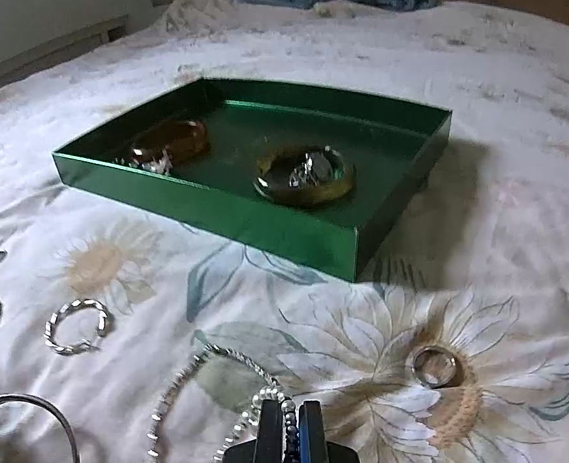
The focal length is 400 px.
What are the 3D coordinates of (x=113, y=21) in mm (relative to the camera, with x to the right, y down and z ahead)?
(-911, -1185, 1848)

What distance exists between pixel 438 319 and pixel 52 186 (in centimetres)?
34.6

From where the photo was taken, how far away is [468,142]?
345 millimetres

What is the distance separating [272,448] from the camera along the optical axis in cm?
8.2

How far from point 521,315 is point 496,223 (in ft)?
0.270

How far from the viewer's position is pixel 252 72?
59.4 centimetres

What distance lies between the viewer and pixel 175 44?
108.1 centimetres

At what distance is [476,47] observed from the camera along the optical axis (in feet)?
2.899

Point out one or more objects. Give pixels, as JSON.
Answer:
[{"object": "beaded silver necklace", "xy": [176, 390]}]

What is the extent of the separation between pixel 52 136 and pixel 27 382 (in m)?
0.408

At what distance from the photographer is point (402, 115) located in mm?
361

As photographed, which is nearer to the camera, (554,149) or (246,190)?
(246,190)

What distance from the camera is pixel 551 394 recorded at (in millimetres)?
138

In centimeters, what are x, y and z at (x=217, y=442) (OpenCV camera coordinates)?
(-2.7, 8.0, 13.9)

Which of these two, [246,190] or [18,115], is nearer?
[246,190]

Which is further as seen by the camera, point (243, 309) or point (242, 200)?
point (242, 200)

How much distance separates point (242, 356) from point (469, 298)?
11.9 centimetres

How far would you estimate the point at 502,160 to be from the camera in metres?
0.314
